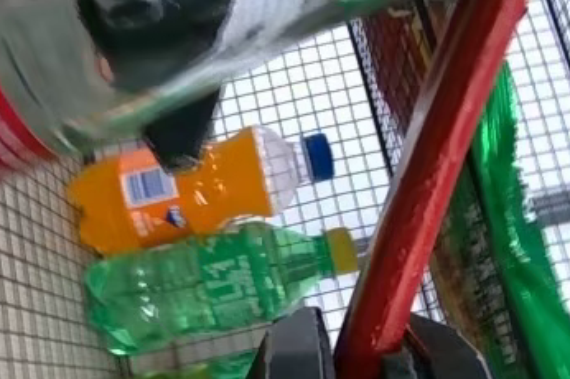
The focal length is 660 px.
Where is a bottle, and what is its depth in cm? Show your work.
Location: (135, 208)
Edges: (81, 211), (331, 158)
Apparent size = √((331 − 81)² + (211 − 158)²) = 256 px
Physical size ≈ 16.2 cm
Distance = focal length × physical size ÷ apparent size = 660 × 16.2 ÷ 256 = 41.8 cm
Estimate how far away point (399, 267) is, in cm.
8.1
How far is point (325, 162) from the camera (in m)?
0.425
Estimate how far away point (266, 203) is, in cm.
40.8
